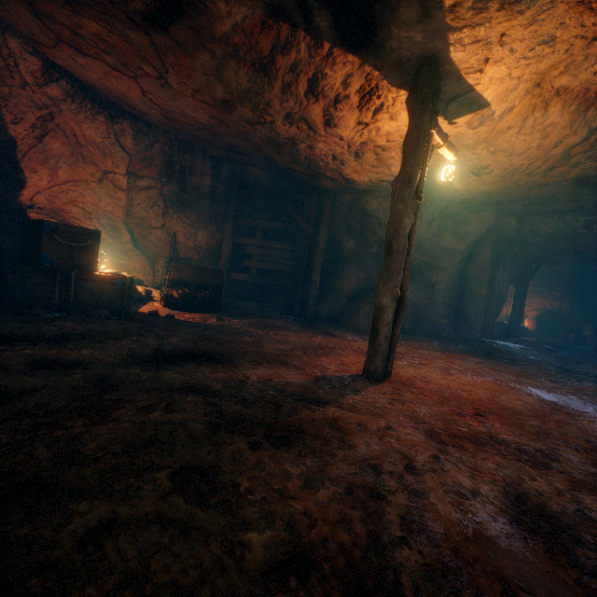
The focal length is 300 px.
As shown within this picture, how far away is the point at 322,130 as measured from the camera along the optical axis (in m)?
6.27

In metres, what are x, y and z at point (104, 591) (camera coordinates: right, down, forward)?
(-0.73, 1.10, 1.12)

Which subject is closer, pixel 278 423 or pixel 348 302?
pixel 278 423

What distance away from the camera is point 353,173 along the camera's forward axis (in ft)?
26.1

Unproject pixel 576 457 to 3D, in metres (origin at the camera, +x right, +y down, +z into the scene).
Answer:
(2.83, 1.62, 3.04)

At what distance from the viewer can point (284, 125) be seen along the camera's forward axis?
238 inches

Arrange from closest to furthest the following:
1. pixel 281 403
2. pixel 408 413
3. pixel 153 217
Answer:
1. pixel 281 403
2. pixel 408 413
3. pixel 153 217

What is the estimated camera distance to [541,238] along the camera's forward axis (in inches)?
477

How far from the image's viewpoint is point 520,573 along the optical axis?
5.07 feet

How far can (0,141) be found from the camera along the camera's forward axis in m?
7.03

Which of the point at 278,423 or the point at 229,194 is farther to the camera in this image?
the point at 229,194

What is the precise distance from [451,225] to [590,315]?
43.3 feet

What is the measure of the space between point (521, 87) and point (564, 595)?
22.4 feet

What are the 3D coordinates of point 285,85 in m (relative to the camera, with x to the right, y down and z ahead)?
(-0.21, -3.61, 5.05)

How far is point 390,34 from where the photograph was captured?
13.5ft

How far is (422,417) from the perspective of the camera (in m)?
3.46

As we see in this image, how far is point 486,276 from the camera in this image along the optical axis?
12.8m

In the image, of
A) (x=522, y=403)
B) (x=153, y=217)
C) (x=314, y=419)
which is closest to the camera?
(x=314, y=419)

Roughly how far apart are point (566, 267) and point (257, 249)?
1861cm

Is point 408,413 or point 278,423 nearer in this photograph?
point 278,423

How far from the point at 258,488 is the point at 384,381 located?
10.9 feet

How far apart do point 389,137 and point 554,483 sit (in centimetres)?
662

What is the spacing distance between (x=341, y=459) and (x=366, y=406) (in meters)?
1.42
